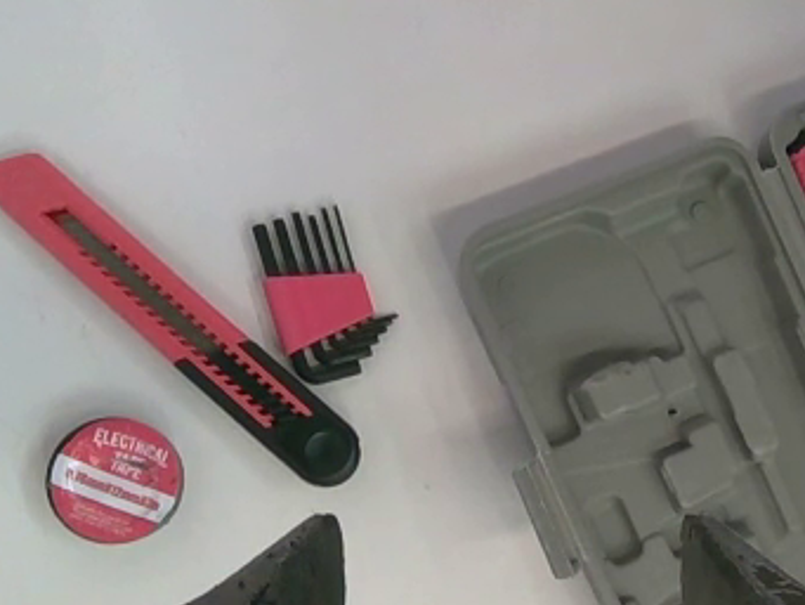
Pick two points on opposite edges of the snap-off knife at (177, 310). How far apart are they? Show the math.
True size ≈ 2.2 cm
Endpoints: (150, 341), (194, 291)
Apparent size = √((194 - 150)² + (341 - 291)²) = 67 px
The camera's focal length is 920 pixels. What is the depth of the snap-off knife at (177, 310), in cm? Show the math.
Depth = focal length · true size / apparent size = 920 · 2.2 / 67 = 30.2 cm
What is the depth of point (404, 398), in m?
0.337
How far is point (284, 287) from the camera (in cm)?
32.6
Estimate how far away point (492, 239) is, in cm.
33.1
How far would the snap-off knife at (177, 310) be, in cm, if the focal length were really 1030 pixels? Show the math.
Depth = focal length · true size / apparent size = 1030 · 2.2 / 67 = 33.8 cm
